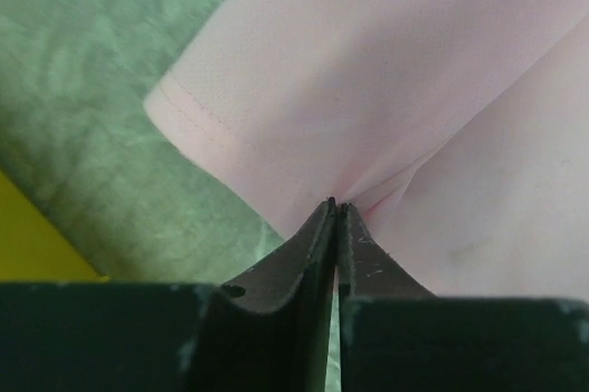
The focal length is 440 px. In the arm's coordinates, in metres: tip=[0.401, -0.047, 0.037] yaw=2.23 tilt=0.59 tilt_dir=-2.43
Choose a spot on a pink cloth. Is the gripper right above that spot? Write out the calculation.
Pink cloth: at (477, 67)
Where the gripper would land: (343, 194)
Offset right in the picture ≈ 0.047 m
Offset up in the picture ≈ 0.048 m
Picture right, in the arm's axes = (cos(yaw), sin(yaw)) = (cos(2.23), sin(2.23)) = (-0.612, 0.790)
Picture up, in the arm's axes = (-sin(yaw), cos(yaw)) = (-0.790, -0.612)
Move = offset right × picture right + offset up × picture up = 0.047 × (-0.612, 0.790) + 0.048 × (-0.790, -0.612) = (-0.067, 0.008) m
Goal = tip + move = (0.401, -0.047) + (-0.067, 0.008) = (0.334, -0.039) m
Distance to move = √((-0.067)² + 0.008²) = 0.067 m
Lined up (within 0.02 m)? 0.067 ≥ 0.02, so no
